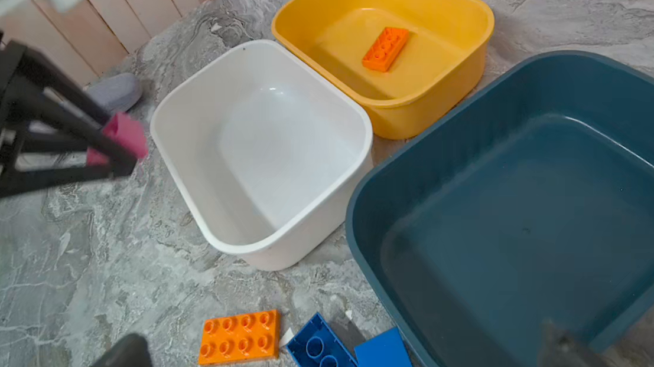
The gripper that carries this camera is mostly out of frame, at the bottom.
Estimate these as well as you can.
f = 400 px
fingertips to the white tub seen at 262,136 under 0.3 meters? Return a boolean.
False
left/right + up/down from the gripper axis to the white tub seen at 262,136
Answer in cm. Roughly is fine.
Left by 8 centimeters and down by 12 centimeters
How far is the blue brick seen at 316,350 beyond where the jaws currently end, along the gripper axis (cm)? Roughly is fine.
13 centimeters
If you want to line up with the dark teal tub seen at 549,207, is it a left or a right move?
Right
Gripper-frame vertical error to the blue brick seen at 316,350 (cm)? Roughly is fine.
Down by 18 centimeters
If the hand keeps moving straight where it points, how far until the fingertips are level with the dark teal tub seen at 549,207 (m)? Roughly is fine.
0.19 meters
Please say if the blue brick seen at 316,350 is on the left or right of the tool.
Left
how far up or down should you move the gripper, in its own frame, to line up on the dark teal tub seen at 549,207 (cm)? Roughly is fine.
Down by 10 centimeters
